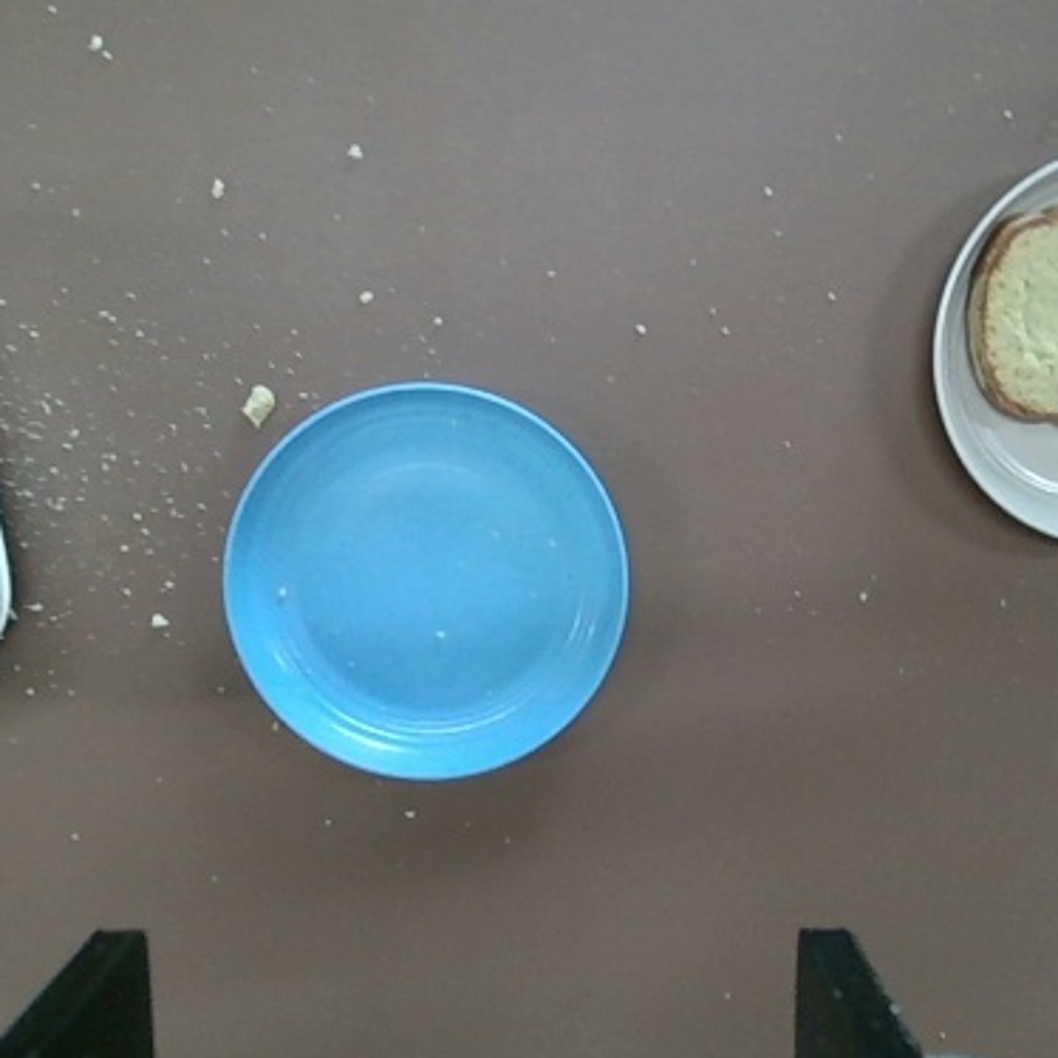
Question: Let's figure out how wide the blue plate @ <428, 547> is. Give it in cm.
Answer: 19.8 centimeters

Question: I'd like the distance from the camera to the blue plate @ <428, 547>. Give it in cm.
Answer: 55.5 centimeters

